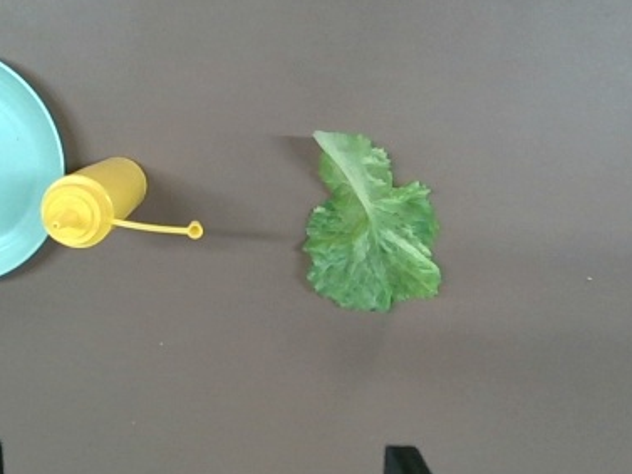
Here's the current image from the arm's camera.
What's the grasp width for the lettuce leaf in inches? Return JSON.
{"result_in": 4.2}
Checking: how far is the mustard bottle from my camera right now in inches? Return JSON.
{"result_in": 16.1}
